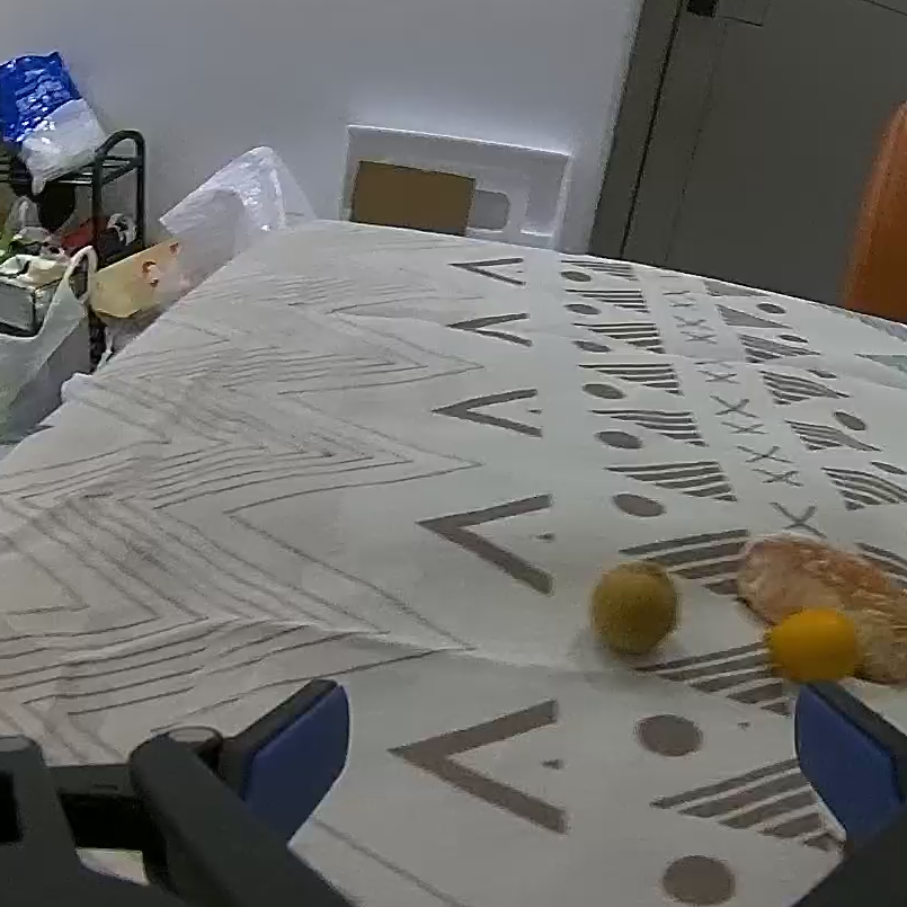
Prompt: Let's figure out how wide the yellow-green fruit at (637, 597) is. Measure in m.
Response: 0.026m.

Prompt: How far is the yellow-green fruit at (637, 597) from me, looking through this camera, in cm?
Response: 24.0cm.

